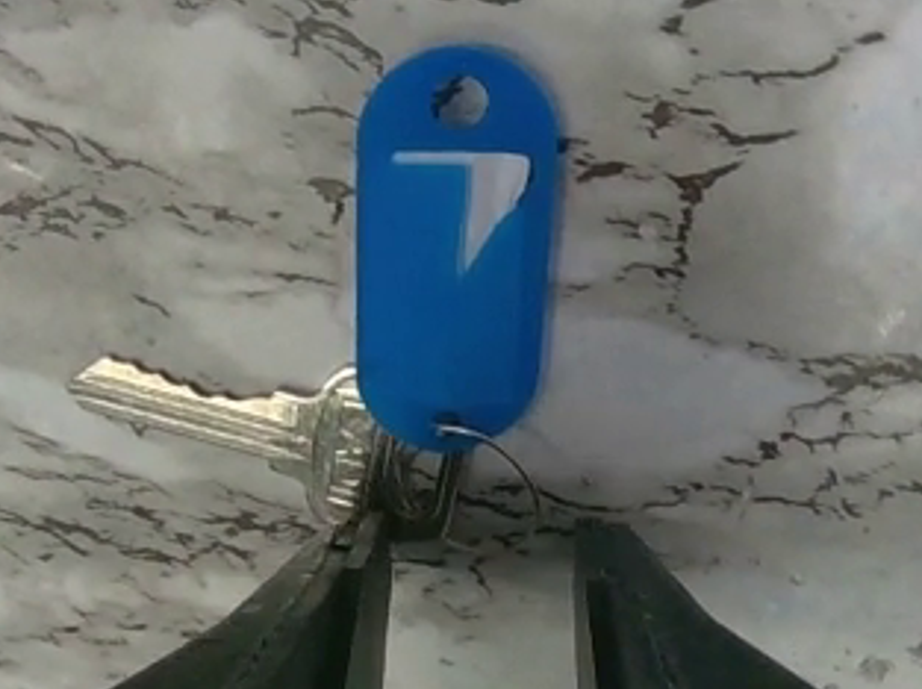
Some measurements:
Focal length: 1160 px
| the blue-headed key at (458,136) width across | 2 centimeters |
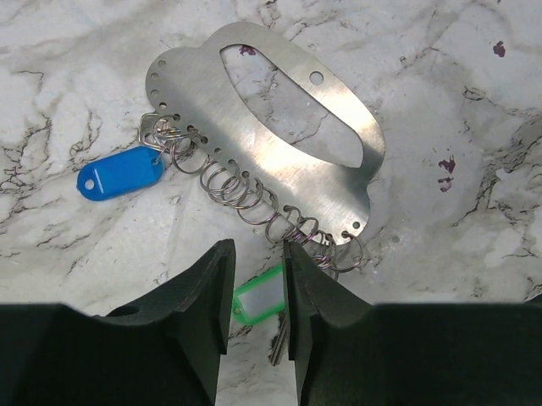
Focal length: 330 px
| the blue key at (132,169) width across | 2 centimeters |
